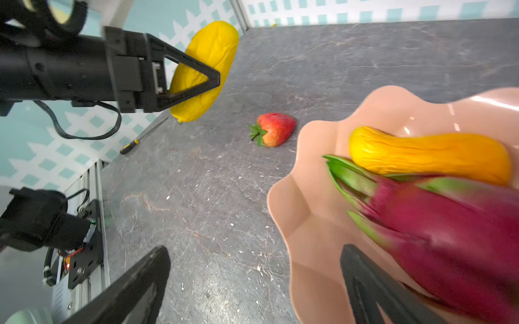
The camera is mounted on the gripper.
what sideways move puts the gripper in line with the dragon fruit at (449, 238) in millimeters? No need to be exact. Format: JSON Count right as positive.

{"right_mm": 126}

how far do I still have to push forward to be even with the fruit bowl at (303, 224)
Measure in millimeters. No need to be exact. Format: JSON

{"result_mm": 84}

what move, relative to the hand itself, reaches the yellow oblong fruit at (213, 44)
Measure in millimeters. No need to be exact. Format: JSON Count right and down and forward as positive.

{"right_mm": -46, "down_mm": -99, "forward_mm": 188}

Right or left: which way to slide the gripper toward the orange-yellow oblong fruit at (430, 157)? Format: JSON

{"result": "right"}

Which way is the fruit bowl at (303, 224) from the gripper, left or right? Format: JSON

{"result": "right"}

